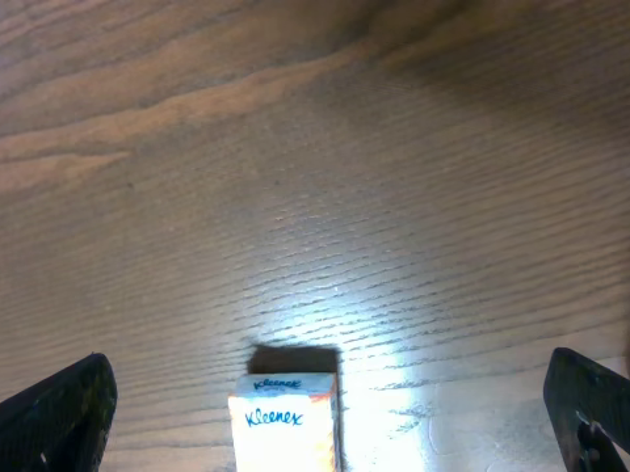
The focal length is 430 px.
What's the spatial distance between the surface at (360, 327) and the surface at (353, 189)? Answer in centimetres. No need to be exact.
around 7 centimetres
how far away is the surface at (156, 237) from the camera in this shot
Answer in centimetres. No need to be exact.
around 24 centimetres
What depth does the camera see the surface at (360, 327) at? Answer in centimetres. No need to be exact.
around 22 centimetres
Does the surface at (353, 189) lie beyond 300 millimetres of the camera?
no
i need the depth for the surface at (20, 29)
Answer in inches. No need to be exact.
around 9 inches
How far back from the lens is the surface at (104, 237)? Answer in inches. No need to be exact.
around 10 inches
